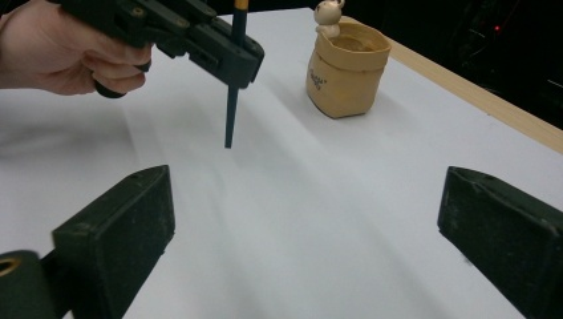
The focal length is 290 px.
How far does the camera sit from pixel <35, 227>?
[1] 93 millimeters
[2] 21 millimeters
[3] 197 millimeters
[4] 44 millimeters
[3]

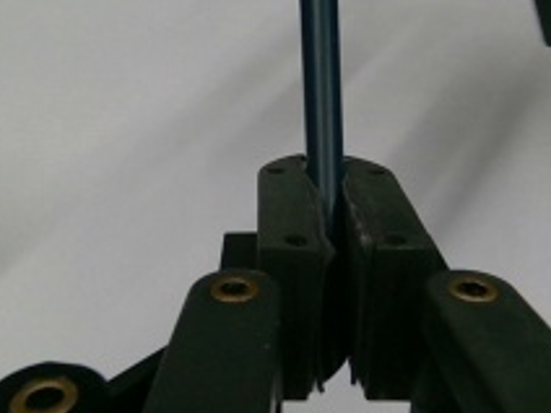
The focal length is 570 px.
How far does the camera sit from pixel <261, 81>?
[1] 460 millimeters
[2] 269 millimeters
[2]

